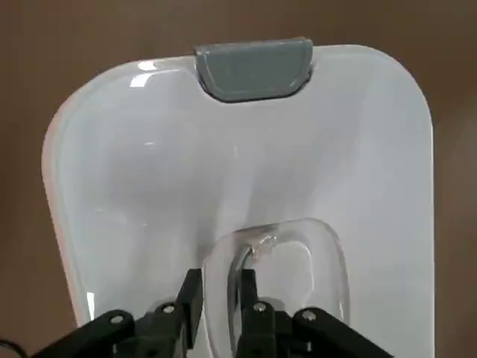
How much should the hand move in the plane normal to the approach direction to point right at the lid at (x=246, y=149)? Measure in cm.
1.2 cm to the right, 7.1 cm up
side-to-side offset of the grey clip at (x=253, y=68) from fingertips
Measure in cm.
1.6 cm to the right
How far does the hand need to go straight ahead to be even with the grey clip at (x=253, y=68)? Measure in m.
about 0.014 m
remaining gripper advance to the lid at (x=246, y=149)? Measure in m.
about 0.015 m
